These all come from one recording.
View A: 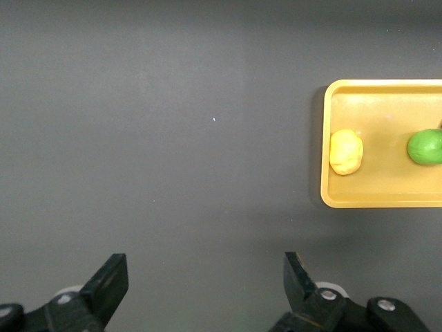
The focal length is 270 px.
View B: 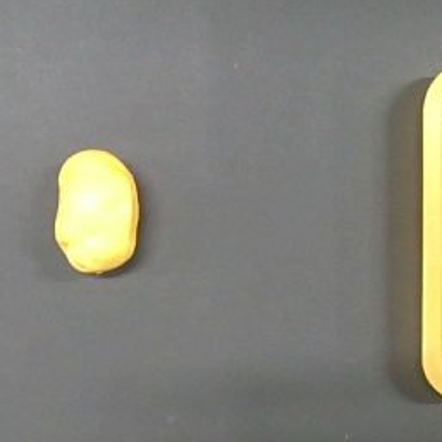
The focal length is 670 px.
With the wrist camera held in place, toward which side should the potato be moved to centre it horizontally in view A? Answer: Left.
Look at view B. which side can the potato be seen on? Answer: Left.
